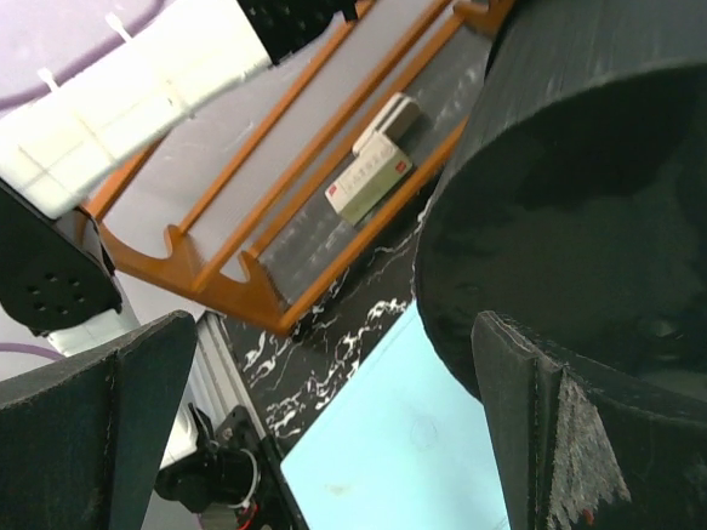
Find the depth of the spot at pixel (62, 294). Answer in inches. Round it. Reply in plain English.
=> The z-distance from the camera to the spot at pixel (62, 294) is 13 in.
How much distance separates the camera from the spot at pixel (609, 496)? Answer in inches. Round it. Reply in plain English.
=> The estimated depth of the spot at pixel (609, 496) from the camera is 3 in.
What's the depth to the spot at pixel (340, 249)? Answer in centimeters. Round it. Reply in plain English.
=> The spot at pixel (340, 249) has a depth from the camera of 64 cm.
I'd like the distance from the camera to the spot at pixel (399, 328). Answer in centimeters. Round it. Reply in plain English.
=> The distance from the camera to the spot at pixel (399, 328) is 42 cm.
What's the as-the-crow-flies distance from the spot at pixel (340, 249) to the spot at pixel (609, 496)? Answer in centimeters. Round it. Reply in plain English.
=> Straight-line distance, the spot at pixel (340, 249) to the spot at pixel (609, 496): 57 cm.
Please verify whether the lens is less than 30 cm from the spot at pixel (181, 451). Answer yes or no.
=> no
